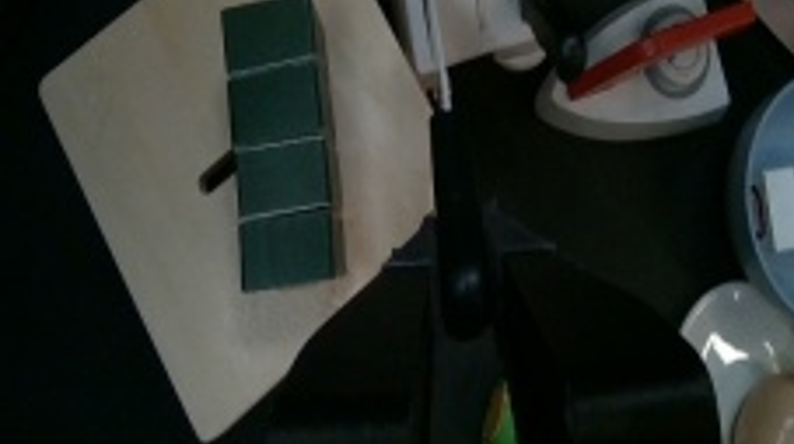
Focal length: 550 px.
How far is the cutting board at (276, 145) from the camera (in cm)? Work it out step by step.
Physical span: about 14.7 cm
Edges: (104, 232), (413, 78)
Apparent span = sqrt((413 - 104)^2 + (232 - 78)^2) = 345 px
Distance from the camera = focal length * physical span / apparent span = 550 * 14.7 / 345 = 23.4 cm
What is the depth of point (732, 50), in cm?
37.2
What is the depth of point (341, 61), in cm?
25.3
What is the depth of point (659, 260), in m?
0.36
